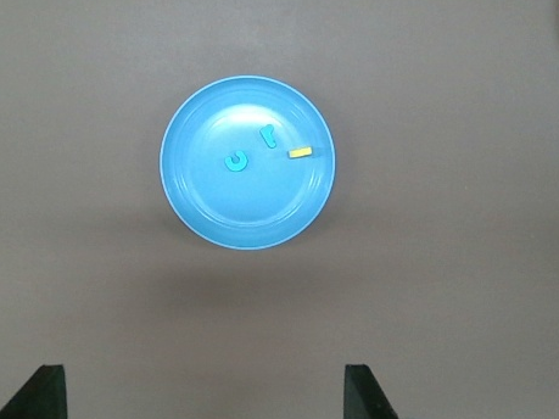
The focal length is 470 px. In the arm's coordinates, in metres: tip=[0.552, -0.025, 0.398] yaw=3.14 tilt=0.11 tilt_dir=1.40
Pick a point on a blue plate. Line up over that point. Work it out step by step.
Blue plate: pixel (234, 184)
Spot straight below the gripper: (233, 182)
Offset right in the picture ≈ 0.000 m
Offset up in the picture ≈ -0.002 m
Picture right, in the arm's axes = (cos(yaw), sin(yaw)) = (cos(3.14), sin(3.14)) = (-1.000, 0.002)
Picture up, in the arm's axes = (-sin(yaw), cos(yaw)) = (-0.002, -1.000)
Move = offset right · picture right + offset up · picture up = 0.000 · (-1.000, 0.002) + (-0.002) · (-0.002, -1.000) = (0.000, 0.002) m
Goal = tip + move = (0.552, -0.025) + (0.000, 0.002) = (0.552, -0.023) m
Length of the move = √(0.000² + 0.002²) = 0.002 m
Lined up before the move (within 0.02 m)? 0.002 < 0.02, so yes
